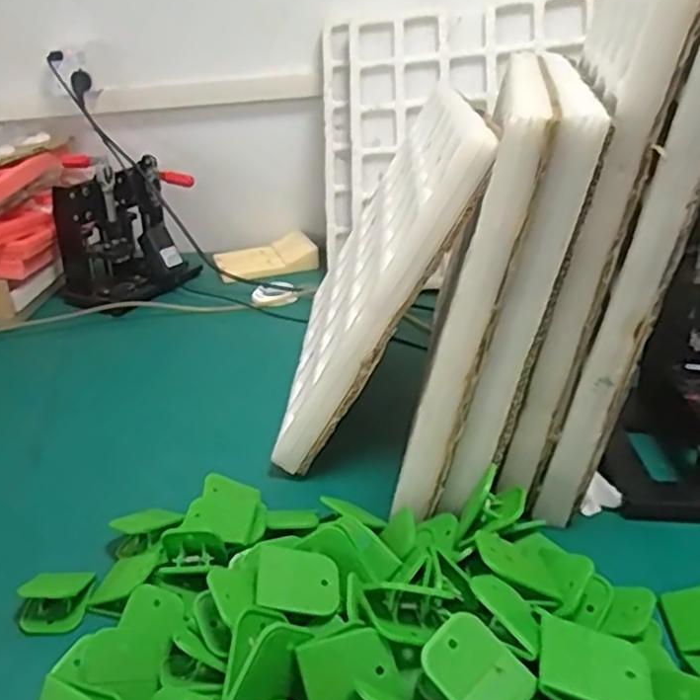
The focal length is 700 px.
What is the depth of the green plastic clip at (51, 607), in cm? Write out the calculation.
Endpoints: (17, 589), (91, 589)
Physical size ≈ 5.7 cm
Size in pixels = 91 - 17 = 74 px
Distance = focal length * physical size / size in pixels = 700 * 5.7 / 74 = 53.9 cm
